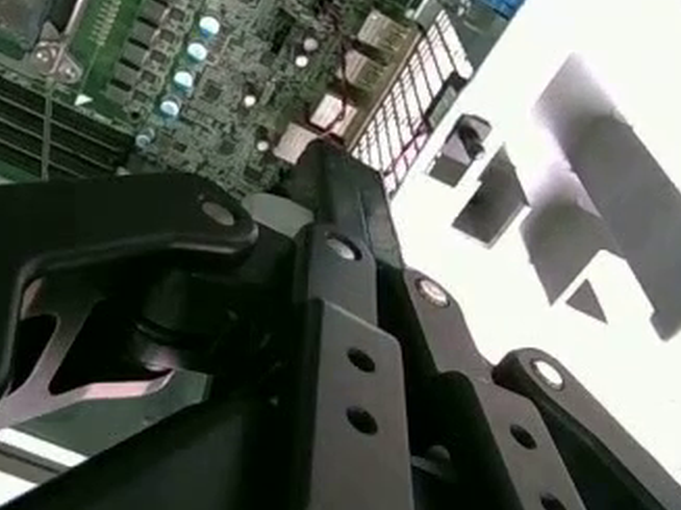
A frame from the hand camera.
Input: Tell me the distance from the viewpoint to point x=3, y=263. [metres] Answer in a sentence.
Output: It's roughly 0.085 m from the lens.
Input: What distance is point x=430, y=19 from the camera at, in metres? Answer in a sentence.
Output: It's about 0.309 m away.
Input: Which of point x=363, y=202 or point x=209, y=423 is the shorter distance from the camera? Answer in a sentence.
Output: Point x=209, y=423 is closer to the camera.
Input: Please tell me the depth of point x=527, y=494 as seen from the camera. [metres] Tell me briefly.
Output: 0.088 m or so.
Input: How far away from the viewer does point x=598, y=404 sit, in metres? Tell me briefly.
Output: Roughly 0.122 m from the viewpoint.
